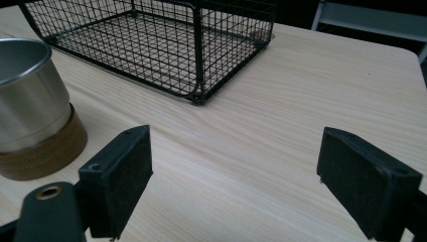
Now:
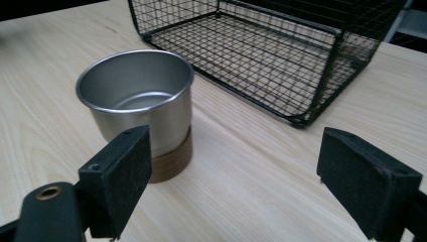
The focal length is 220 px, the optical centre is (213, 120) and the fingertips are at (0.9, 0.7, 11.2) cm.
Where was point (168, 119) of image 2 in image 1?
[28, 96]
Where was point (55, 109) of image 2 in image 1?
out of view
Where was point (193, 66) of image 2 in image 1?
[98, 61]
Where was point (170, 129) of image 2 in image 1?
[35, 109]
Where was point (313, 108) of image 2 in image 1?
[201, 82]
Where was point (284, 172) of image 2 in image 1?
[180, 146]
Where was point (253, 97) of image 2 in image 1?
[155, 83]
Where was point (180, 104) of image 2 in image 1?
[37, 81]
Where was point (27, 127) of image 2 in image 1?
out of view
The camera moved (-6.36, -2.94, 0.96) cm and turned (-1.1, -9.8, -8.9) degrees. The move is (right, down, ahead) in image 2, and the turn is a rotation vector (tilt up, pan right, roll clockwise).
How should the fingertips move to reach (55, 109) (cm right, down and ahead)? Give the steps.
Same point in image 1: out of view, so can't triangulate
Estimated depth ~ 25.0 cm
Right of the camera ~ -18.1 cm
Down from the camera ~ -1.3 cm
Offset = (right, down, depth) - fingertips = (-18.1, -1.3, 25.0) - (0.9, 0.7, 11.2) = (-19.0, -2.0, 13.8) cm
Would closing now pinch that exact spot? no
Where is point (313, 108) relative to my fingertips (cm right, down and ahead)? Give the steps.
Same point in image 1: (201, 82)
Lens distortion: small
With the camera's turn undone = (201, 82) rotated by (1.1, 9.8, 8.9) degrees = (245, 79)
Disparity in x = 245 - 313 = -68 px
Pixels from centre = 245 - 213 = 32 px
Depth = (focal length * move right - pixels from centre * move ahead) / disparity = (220 * (-6.36) - 32 * 0.96) / (-68) = (-1399.2 - 30.72) / (-68) = -1429.92 / (-68) = 21.0 cm
Right of the camera ~ 9.7 cm
Down from the camera ~ -1.2 cm
Offset = (right, down, depth) - fingertips = (9.7, -1.2, 21.0) - (0.9, 0.7, 11.2) = (8.8, -1.9, 9.8) cm
Would closing now pinch that exact spot? no
